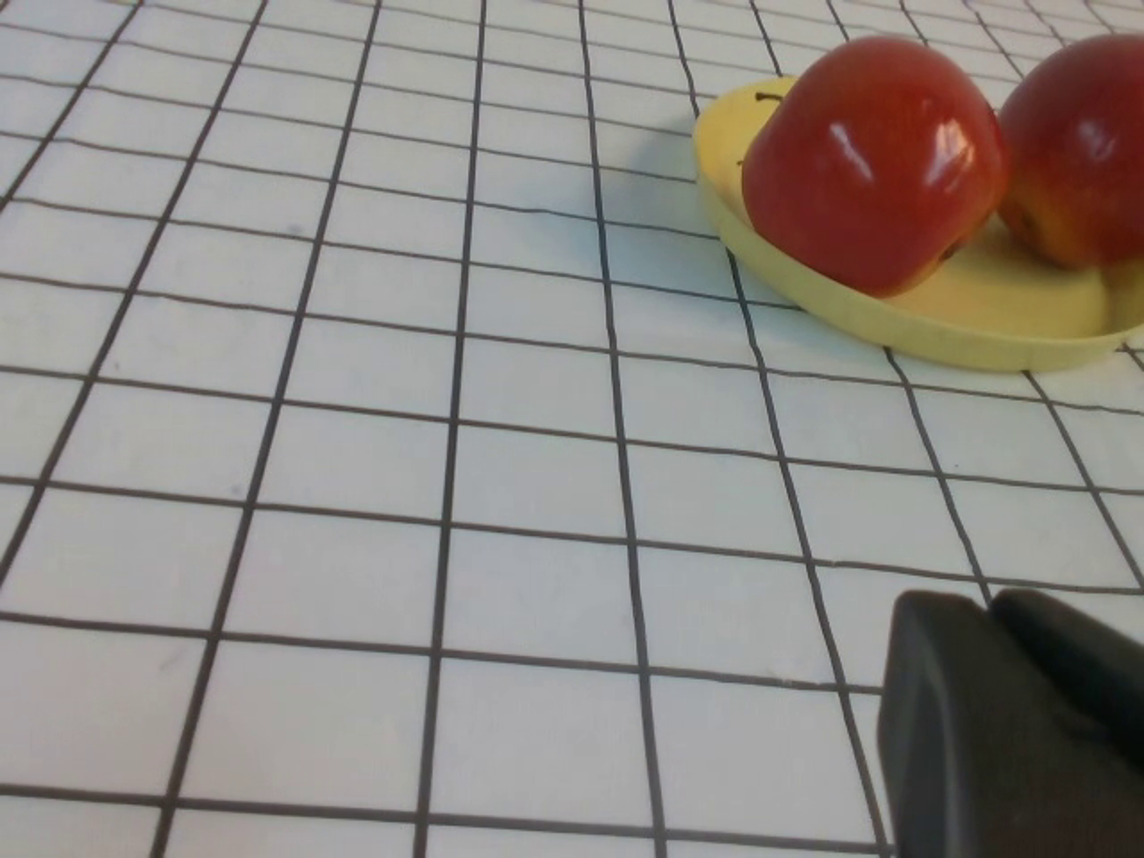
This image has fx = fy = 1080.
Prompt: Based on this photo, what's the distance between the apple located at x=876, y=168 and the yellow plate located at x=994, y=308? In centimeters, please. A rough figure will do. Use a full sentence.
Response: The actual distance between the apple located at x=876, y=168 and the yellow plate located at x=994, y=308 is close to 9 centimeters.

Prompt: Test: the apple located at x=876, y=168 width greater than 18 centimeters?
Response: No

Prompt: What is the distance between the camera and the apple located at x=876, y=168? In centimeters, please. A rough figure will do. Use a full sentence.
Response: The camera sees the apple located at x=876, y=168 at a depth of 33 centimeters.

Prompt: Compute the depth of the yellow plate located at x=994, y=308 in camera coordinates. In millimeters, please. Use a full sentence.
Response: The yellow plate located at x=994, y=308 appears at a camera distance of 389 millimeters.

